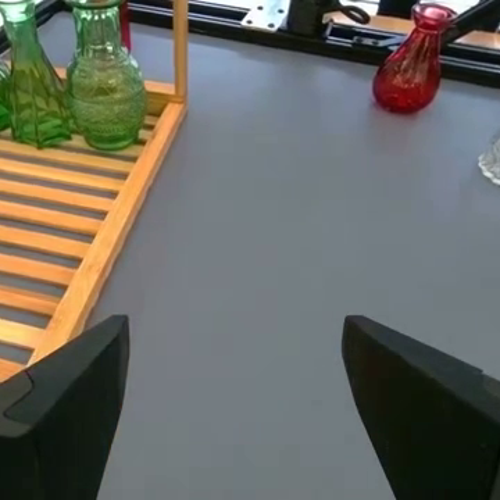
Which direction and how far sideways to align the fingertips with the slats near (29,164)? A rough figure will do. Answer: left by 16 cm
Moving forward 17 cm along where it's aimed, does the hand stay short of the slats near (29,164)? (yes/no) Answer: yes
